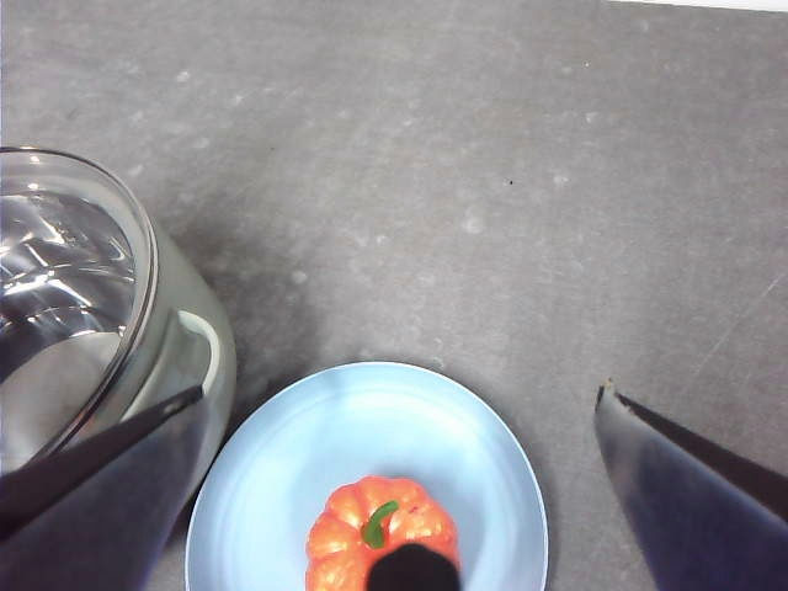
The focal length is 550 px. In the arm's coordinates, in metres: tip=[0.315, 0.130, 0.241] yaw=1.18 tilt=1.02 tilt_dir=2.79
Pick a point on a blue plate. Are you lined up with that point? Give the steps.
Blue plate: at (346, 424)
Going straight down, the gripper lands at: (421, 561)
Offset right in the picture ≈ -0.049 m
Offset up in the picture ≈ 0.093 m
Picture right, in the arm's axes = (cos(yaw), sin(yaw)) = (cos(1.18), sin(1.18)) = (0.381, 0.925)
Picture up, in the arm's axes = (-sin(yaw), cos(yaw)) = (-0.925, 0.381)
Move = offset right × picture right + offset up × picture up = -0.049 × (0.381, 0.925) + 0.093 × (-0.925, 0.381) = (-0.105, -0.010) m
New position = tip + move = (0.315, 0.130) + (-0.105, -0.010) = (0.210, 0.120) m
Distance to move = √((-0.105)² + (-0.010)²) = 0.105 m
Lined up (within 0.02 m)? 0.105 ≥ 0.02, so no
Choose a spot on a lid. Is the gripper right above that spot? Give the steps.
Lid: at (78, 253)
Going straight down, the gripper lands at: (421, 561)
Offset right in the picture ≈ -0.226 m
Offset up in the picture ≈ 0.187 m
Picture right, in the arm's axes = (cos(yaw), sin(yaw)) = (cos(1.18), sin(1.18)) = (0.381, 0.925)
Picture up, in the arm's axes = (-sin(yaw), cos(yaw)) = (-0.925, 0.381)
Move = offset right × picture right + offset up × picture up = -0.226 × (0.381, 0.925) + 0.187 × (-0.925, 0.381) = (-0.259, -0.138) m
New position = tip + move = (0.315, 0.130) + (-0.259, -0.138) = (0.056, -0.008) m
Distance to move = √((-0.259)² + (-0.138)²) = 0.293 m
Lined up (within 0.02 m)? 0.293 ≥ 0.02, so no
